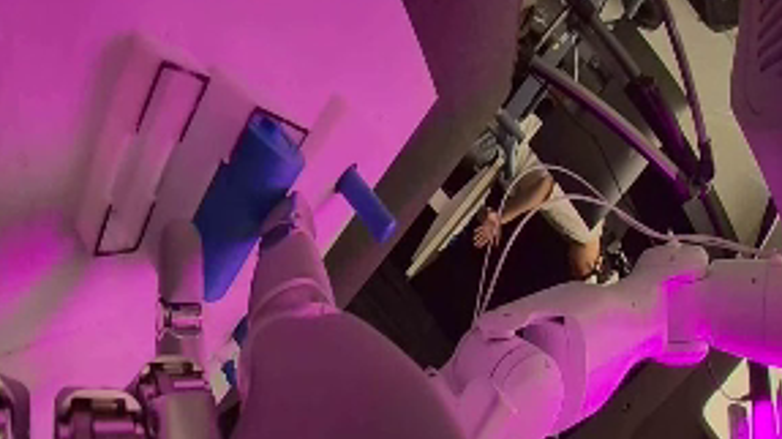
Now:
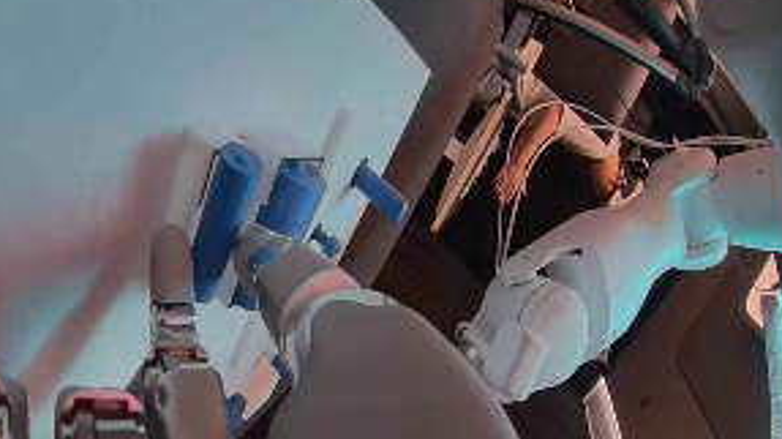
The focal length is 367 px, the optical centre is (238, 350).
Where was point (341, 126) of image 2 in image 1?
[335, 113]
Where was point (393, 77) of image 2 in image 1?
[399, 86]
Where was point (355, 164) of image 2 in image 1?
[343, 166]
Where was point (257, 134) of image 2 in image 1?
[237, 72]
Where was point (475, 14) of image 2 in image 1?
[490, 57]
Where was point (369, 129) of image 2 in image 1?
[364, 132]
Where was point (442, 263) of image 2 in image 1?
[412, 311]
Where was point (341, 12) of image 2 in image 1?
out of view
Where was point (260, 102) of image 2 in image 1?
[246, 39]
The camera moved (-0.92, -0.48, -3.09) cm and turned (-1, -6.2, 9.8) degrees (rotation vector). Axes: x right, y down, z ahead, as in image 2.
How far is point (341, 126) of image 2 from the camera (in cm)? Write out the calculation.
In image 1: (335, 113)
Lens distortion: too large to triangulate
Estimated depth ≈ 19.4 cm
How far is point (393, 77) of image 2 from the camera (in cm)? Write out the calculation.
In image 1: (399, 86)
Lens distortion: too large to triangulate
Estimated depth ≈ 21.4 cm
